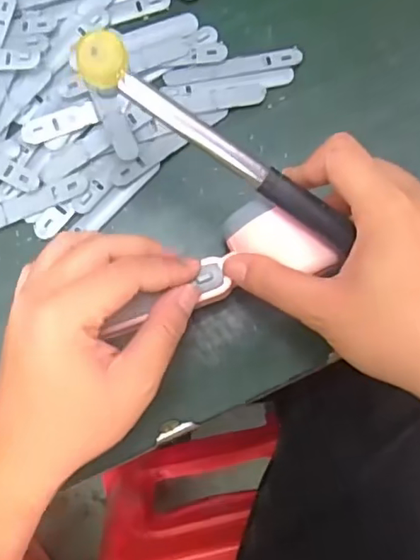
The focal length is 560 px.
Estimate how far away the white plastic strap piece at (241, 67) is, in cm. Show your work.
Edge pixels: (162, 79), (303, 55)
Real size ≈ 9.9 cm
Size in the image = sqrt((303 - 162)^2 + (79 - 55)^2) = 143 px
Depth = focal length * real size / size in the image = 560 * 9.9 / 143 = 38.8 cm
